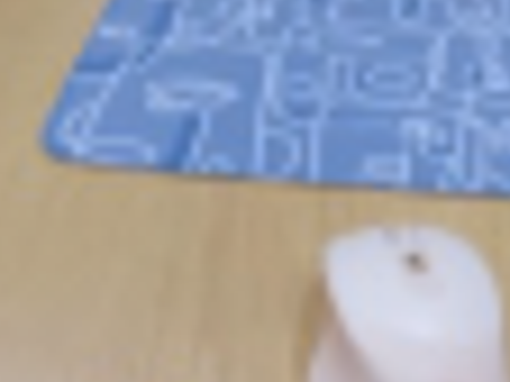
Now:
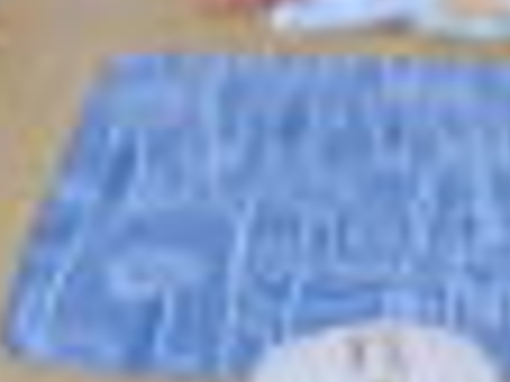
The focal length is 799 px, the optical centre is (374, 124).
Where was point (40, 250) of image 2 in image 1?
[85, 75]
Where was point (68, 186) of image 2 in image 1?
[112, 28]
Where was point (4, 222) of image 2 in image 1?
[50, 56]
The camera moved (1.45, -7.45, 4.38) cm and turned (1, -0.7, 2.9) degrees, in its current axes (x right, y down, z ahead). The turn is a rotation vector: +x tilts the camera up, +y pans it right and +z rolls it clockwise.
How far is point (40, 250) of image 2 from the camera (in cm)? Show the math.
In image 1: (85, 75)
Lens distortion: too large to triangulate
Depth ≈ 37.4 cm
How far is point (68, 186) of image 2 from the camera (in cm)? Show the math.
In image 1: (112, 28)
Lens distortion: too large to triangulate
Depth ≈ 41.1 cm
